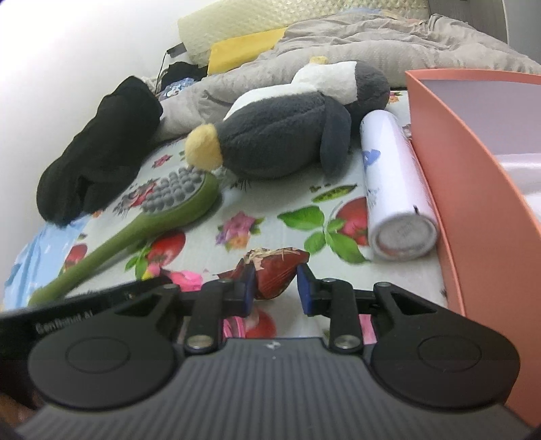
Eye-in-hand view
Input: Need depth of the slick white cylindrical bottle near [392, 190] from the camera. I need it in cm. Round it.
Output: 19 cm
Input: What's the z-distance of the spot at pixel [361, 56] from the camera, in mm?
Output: 437 mm
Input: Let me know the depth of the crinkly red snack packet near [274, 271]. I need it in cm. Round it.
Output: 14 cm
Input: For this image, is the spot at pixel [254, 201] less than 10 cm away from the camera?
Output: no
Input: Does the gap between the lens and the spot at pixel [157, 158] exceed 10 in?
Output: yes
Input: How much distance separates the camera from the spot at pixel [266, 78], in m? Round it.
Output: 0.50 m
